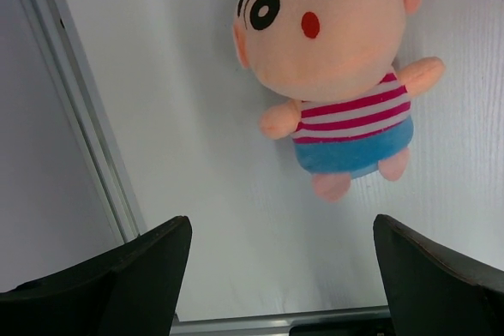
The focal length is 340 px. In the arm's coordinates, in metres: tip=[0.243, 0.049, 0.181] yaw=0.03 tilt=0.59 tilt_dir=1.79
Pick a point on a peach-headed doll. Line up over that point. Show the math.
Peach-headed doll: at (319, 37)
Going straight down, the gripper lands at: (301, 163)
Offset right in the image ~ 0.014 m
Offset up in the image ~ 0.086 m
Image right, in the arm's axes = (cos(yaw), sin(yaw)) = (cos(0.03), sin(0.03)) = (1.000, 0.030)
Image up, in the arm's axes = (-sin(yaw), cos(yaw)) = (-0.030, 1.000)
Move = offset right * image right + offset up * image up = 0.014 * (1.000, 0.030) + 0.086 * (-0.030, 1.000) = (0.011, 0.086) m
Goal = tip + move = (0.243, 0.049) + (0.011, 0.086) = (0.254, 0.135) m
Distance to move = sqrt(0.011**2 + 0.086**2) = 0.087 m
Already lined up (within 0.02 m)? 0.087 >= 0.02, so no
